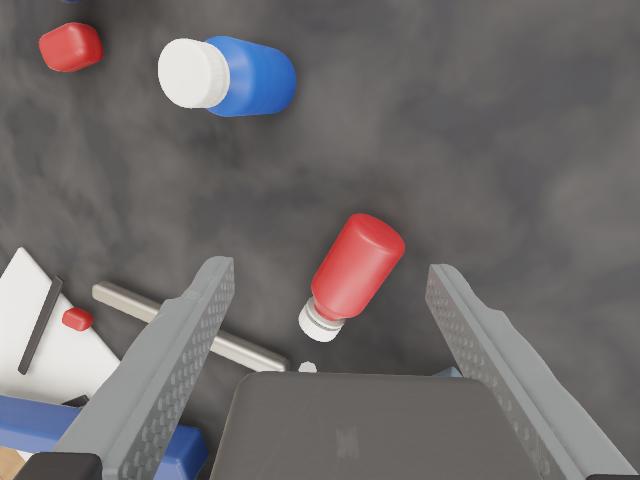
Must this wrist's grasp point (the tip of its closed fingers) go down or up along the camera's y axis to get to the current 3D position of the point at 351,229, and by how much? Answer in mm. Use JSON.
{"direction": "up", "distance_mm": 21}

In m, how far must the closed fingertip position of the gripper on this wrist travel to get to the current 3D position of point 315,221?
0.040

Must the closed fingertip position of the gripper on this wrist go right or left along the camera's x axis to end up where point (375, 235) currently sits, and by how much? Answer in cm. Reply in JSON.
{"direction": "right", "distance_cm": 1.8}

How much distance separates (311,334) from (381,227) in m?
0.061

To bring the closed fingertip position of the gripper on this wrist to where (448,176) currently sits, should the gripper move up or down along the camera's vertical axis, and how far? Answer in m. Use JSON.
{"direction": "up", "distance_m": 0.043}

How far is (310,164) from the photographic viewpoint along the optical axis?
0.189 m

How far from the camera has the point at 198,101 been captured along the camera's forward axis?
5.10 inches

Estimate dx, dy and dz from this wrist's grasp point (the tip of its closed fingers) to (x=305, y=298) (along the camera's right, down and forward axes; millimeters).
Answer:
(-12, 15, 46)

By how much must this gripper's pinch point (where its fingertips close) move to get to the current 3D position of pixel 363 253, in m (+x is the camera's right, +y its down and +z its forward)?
(0.013, -0.011, -0.005)

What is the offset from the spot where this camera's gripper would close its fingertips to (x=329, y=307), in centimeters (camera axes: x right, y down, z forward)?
(0.0, 1.4, 1.0)

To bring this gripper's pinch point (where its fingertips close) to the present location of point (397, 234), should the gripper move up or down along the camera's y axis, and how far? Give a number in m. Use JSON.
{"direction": "up", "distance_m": 0.019}

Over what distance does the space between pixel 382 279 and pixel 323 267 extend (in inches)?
1.06

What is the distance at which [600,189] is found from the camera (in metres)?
0.151

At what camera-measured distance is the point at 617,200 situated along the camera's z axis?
151 mm

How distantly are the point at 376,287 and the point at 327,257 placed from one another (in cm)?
2.5

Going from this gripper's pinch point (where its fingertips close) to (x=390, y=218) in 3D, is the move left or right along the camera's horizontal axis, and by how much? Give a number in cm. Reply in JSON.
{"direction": "right", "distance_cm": 2.8}

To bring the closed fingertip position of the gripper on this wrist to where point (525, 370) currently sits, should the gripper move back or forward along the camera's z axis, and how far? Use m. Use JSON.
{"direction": "back", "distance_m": 0.067}

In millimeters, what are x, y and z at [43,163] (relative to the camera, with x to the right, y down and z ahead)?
(-175, -48, 251)

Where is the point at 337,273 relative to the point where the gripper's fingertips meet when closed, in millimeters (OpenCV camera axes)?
(3, -2, 4)

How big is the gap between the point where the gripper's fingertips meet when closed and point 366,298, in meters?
0.021
